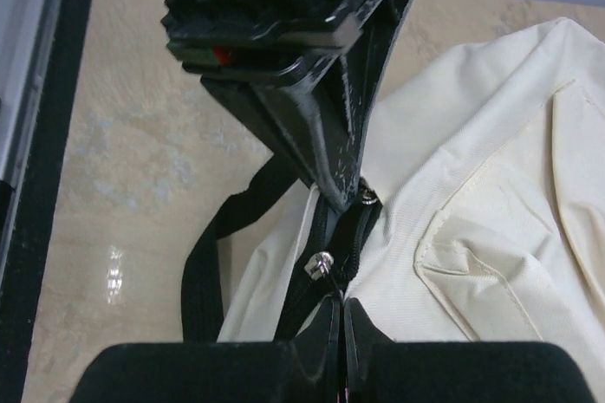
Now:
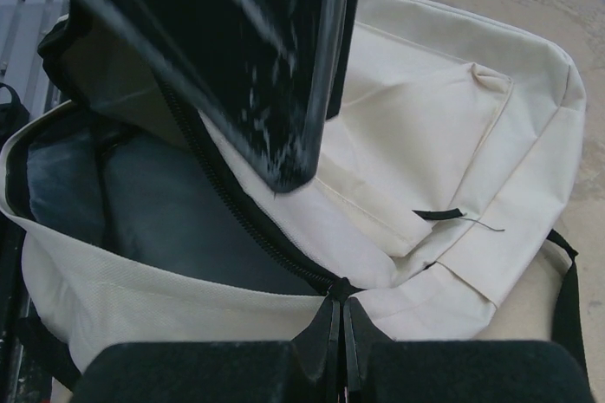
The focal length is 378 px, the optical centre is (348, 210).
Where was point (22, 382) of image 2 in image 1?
out of view
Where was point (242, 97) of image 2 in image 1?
moved
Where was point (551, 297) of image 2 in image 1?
out of view
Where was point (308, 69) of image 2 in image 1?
moved
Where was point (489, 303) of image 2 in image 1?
out of view
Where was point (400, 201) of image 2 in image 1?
hidden
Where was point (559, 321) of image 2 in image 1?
out of view
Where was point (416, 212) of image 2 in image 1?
hidden
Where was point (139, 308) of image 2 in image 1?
out of view
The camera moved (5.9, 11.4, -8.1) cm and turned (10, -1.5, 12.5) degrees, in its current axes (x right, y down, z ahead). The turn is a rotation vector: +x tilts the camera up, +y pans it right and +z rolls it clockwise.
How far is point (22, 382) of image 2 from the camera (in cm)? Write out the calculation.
Match in image 1: out of view, so can't triangulate
Estimated depth: about 23.2 cm
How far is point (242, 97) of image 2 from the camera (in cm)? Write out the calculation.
Match in image 1: it moved, so can't triangulate
Estimated depth: about 8.8 cm
